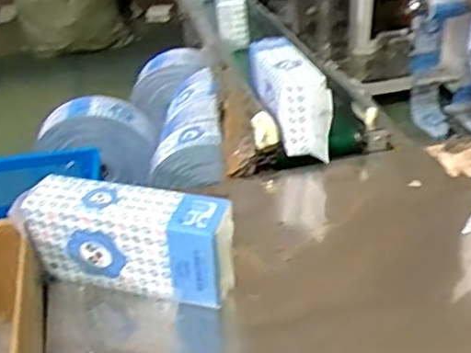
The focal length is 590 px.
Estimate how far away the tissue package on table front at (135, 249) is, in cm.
95.7
